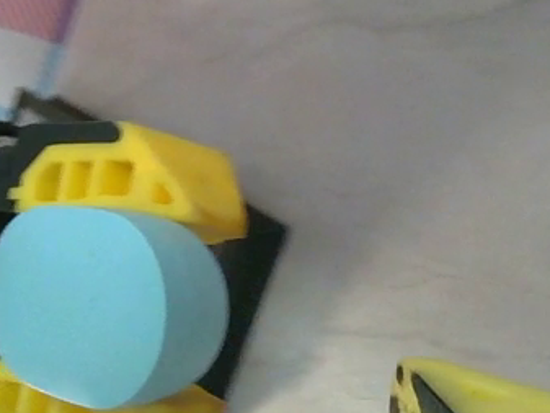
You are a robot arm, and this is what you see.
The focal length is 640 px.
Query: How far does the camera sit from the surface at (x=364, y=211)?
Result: about 0.399 m
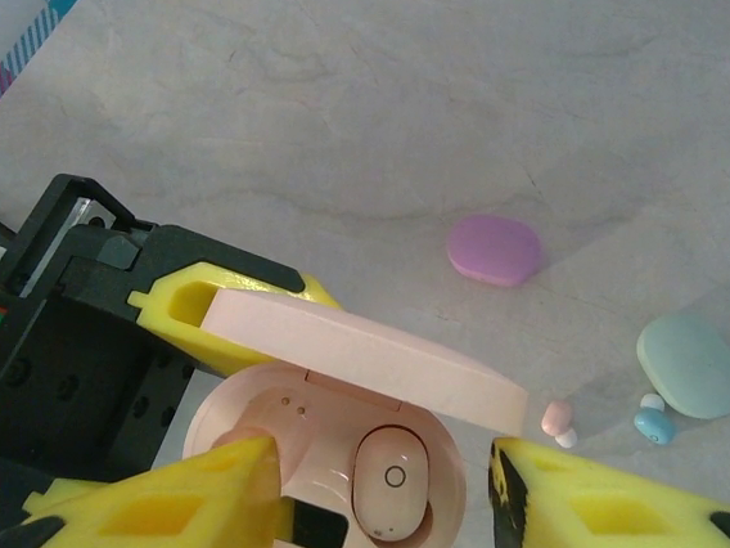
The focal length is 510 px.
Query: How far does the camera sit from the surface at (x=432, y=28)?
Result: about 0.411 m
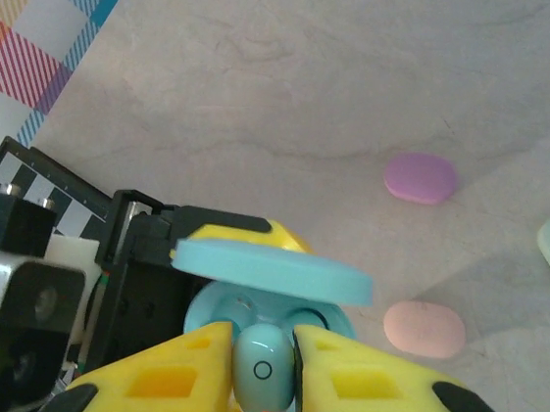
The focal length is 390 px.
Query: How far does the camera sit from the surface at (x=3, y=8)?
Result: about 0.506 m
